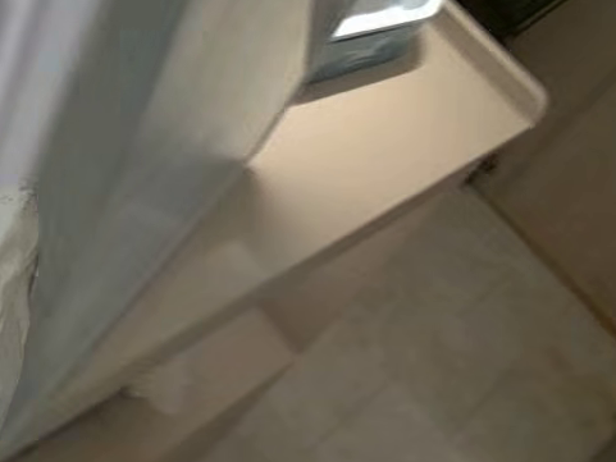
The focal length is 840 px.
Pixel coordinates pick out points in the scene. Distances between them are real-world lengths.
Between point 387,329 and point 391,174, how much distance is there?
3.745 ft

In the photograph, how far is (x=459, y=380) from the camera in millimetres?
1847

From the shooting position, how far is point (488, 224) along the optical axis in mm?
2223

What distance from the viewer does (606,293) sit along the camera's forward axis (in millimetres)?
2115

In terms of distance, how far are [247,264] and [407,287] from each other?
139.7 centimetres

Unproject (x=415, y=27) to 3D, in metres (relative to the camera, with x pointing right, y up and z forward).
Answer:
(0.101, 0.189, 0.792)

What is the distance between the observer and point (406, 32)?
0.793m

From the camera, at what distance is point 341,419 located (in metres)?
1.634

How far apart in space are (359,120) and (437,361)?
118.3cm

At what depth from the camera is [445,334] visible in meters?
1.909

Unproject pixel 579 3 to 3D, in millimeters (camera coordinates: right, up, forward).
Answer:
(606, 507, 1899)

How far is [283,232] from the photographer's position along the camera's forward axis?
613mm

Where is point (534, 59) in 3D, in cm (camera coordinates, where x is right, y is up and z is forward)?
(53.5, 40.3, 200.2)

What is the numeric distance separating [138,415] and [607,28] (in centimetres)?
139.1

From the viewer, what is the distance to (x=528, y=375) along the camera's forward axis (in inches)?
77.52

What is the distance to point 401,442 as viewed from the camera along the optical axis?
167.3 centimetres
